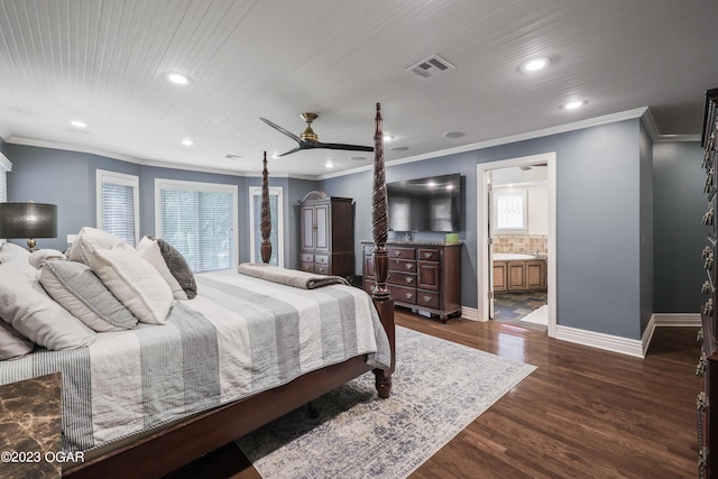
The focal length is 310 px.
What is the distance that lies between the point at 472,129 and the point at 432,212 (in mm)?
1374

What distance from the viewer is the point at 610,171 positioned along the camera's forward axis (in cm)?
320

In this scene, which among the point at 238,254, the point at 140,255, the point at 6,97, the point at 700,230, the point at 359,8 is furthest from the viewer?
the point at 238,254

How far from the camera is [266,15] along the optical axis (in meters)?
1.69

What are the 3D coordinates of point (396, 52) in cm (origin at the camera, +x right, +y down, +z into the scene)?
(25, -123, 204)

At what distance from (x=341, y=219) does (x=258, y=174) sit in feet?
6.79

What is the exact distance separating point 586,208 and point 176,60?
402 cm

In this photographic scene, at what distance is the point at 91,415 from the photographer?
1133mm

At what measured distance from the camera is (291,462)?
66.4 inches

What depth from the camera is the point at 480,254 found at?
424cm

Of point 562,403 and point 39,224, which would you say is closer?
point 562,403

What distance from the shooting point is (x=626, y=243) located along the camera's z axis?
3121 millimetres

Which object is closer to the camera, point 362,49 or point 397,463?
point 397,463

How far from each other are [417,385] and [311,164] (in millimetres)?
4239

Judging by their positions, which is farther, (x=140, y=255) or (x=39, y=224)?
(x=39, y=224)

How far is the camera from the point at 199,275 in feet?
10.2

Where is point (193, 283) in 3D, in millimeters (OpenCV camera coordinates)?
(-1145, 303, 2148)

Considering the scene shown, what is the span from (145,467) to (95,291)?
0.78 m

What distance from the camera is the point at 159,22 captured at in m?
1.75

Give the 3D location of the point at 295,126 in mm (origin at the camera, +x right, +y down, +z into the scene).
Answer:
(-720, -1287, 3525)

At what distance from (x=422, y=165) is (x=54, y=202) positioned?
516cm

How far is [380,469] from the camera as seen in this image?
64.4 inches

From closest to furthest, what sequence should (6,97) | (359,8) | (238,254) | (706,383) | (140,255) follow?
(706,383)
(359,8)
(140,255)
(6,97)
(238,254)
